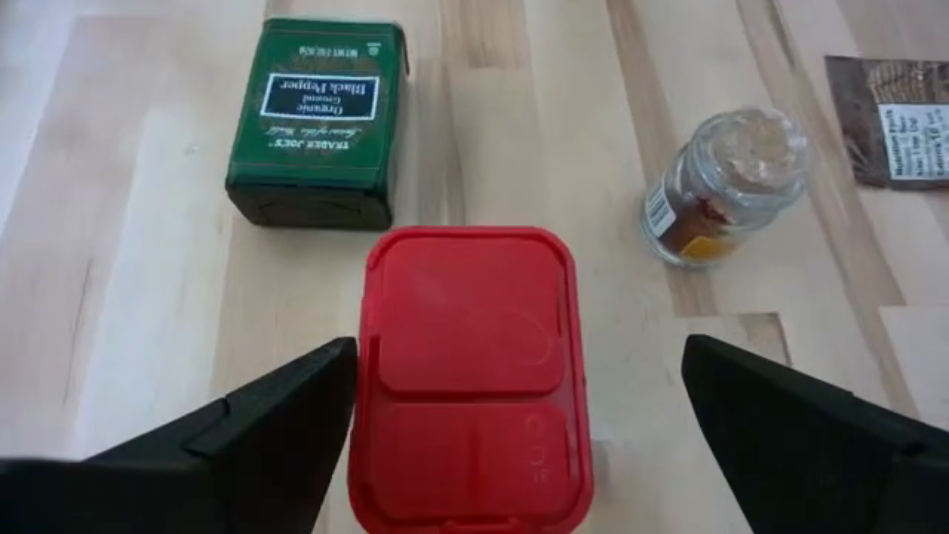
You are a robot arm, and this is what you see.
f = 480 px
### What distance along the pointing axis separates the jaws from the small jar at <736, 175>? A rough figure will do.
That'd be 6 centimetres.

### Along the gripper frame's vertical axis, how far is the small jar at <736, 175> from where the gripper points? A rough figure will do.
It's 3 centimetres up.

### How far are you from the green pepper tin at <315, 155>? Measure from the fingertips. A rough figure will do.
11 centimetres.

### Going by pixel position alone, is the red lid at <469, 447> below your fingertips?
Yes.

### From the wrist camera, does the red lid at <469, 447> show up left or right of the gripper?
Left!

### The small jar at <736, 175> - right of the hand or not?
Yes

